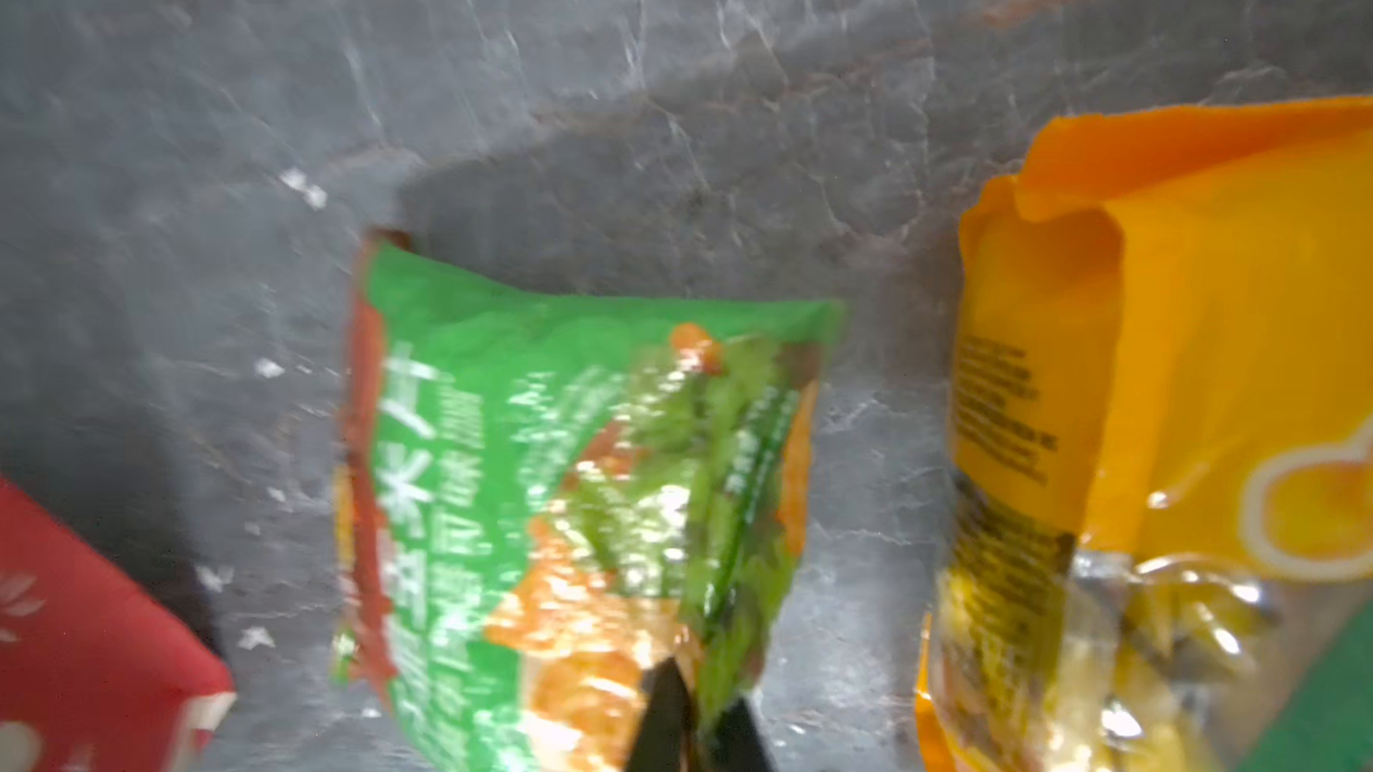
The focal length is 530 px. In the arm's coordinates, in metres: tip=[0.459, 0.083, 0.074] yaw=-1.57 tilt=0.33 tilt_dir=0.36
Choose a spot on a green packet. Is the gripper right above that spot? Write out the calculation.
Green packet: at (570, 513)
Going straight down, the gripper lands at: (718, 531)
Error right in the picture ~ -0.021 m
Error up in the picture ~ 0.029 m
Picture right, in the arm's axes = (cos(yaw), sin(yaw)) = (cos(-1.57), sin(-1.57)) = (0.001, -1.000)
Picture up, in the arm's axes = (-sin(yaw), cos(yaw)) = (1.000, 0.001)
Move = error right * picture right + error up * picture up = -0.021 * (0.001, -1.000) + 0.029 * (1.000, 0.001) = (0.029, 0.021) m
New position = tip + move = (0.459, 0.083) + (0.029, 0.021) = (0.488, 0.104) m
Length of the move = sqrt(0.029**2 + 0.021**2) = 0.036 m
Lined up (within 0.02 m)? 0.036 >= 0.02, so no
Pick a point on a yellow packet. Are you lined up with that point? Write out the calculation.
Yellow packet: at (1206, 665)
Going straight down, the gripper lands at: (718, 531)
Error right in the picture ~ 0.079 m
Error up in the picture ~ 0.013 m (measured parallel to the ground, though from here the point appears below the landing spot)
Picture right, in the arm's axes = (cos(yaw), sin(yaw)) = (cos(-1.57), sin(-1.57)) = (0.001, -1.000)
Picture up, in the arm's axes = (-sin(yaw), cos(yaw)) = (1.000, 0.001)
Move = error right * picture right + error up * picture up = 0.079 * (0.001, -1.000) + 0.013 * (1.000, 0.001) = (0.013, -0.079) m
New position = tip + move = (0.459, 0.083) + (0.013, -0.079) = (0.472, 0.004) m
Length of the move = sqrt(0.013**2 + (-0.079)**2) = 0.080 m
Lined up (within 0.02 m)? 0.080 >= 0.02, so no
